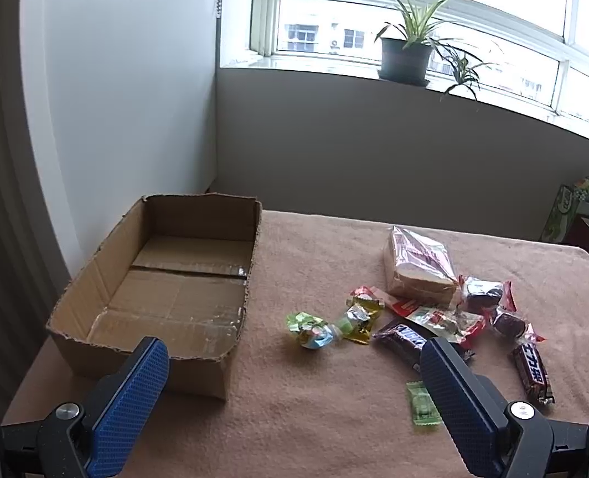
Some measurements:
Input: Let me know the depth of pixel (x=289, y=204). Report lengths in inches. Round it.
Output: Depth: 39 in.
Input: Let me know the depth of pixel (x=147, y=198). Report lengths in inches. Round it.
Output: Depth: 17 in.
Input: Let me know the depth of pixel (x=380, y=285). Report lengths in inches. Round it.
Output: Depth: 16 in.
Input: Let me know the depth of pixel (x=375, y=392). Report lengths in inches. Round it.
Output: Depth: 11 in.
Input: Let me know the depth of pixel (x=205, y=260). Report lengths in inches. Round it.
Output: Depth: 16 in.
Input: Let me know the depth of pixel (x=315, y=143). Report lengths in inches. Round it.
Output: Depth: 35 in.
